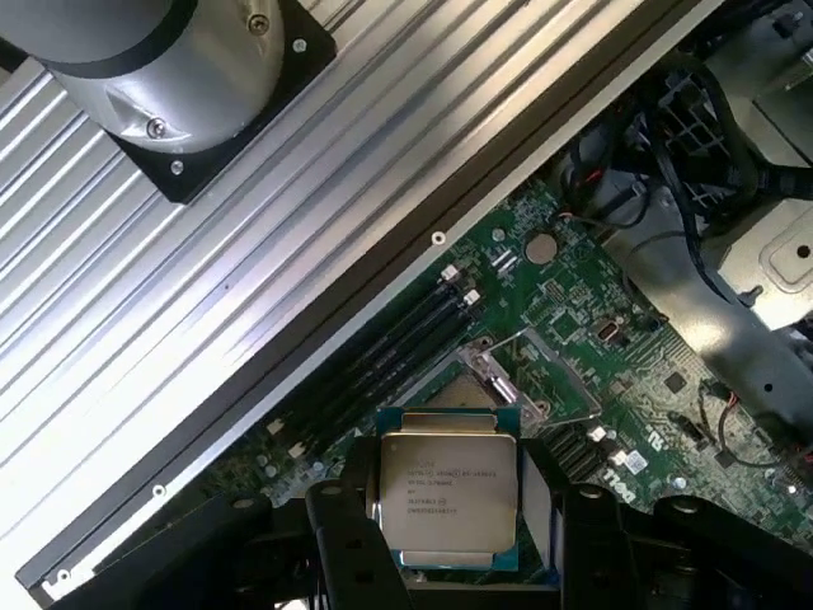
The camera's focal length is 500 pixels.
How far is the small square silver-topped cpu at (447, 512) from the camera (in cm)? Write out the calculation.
Real size ≈ 3.5 cm
Edge pixels: (447, 564), (449, 433)
Size in the image = √((449 - 447)² + (564 - 433)²) = 131 px
Distance from the camera = focal length · real size / size in the image = 500 · 3.5 / 131 = 13.4 cm
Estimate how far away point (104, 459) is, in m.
0.369
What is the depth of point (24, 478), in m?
0.374
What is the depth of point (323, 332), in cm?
17.6
